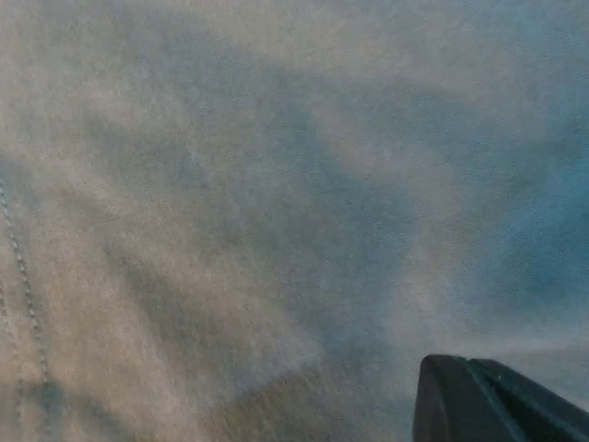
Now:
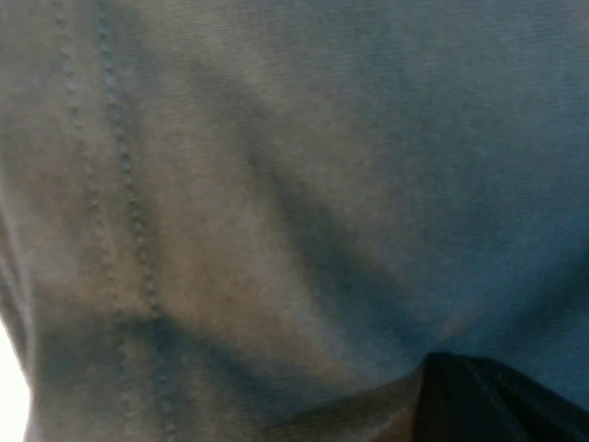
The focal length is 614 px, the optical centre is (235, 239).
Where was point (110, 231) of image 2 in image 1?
[15, 323]
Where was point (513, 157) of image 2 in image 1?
[298, 233]
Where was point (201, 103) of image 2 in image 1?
[70, 224]
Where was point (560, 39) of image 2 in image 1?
[318, 148]
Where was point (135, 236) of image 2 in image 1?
[30, 319]
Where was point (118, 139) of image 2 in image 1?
[15, 250]
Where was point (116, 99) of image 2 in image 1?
[8, 229]
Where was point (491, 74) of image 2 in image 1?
[273, 178]
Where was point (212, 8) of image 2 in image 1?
[70, 157]
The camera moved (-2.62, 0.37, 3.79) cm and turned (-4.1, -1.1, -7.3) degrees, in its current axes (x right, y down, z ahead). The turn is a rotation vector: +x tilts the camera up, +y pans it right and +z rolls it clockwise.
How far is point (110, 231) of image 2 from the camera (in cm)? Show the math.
Match in image 1: (15, 323)
Lens distortion: small
Without the rotation = (15, 323) rotated by (4.1, 1.1, 7.3) degrees = (23, 251)
Parallax in x = 23 - 110 = -87 px
Pixels from centre = 23 - 235 = -212 px
Depth = (focal length · move right - pixels from centre · move ahead) / parallax = (614 · (-2.62) - (-212) · 3.79) / (-87) = (-1608.68 - (-803.48)) / (-87) = -805.2 / (-87) = 9.3 cm
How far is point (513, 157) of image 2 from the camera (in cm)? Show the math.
Match in image 1: (298, 233)
Lens distortion: small
Without the rotation = (298, 233) rotated by (4.1, 1.1, 7.3) degrees = (313, 198)
Parallax in x = 313 - 513 = -200 px
Pixels from centre = 313 - 235 = 78 px
Depth = (focal length · move right - pixels from centre · move ahead) / parallax = (614 · (-2.62) - 78 · 3.79) / (-200) = (-1608.68 - 295.62) / (-200) = -1904.3 / (-200) = 9.5 cm
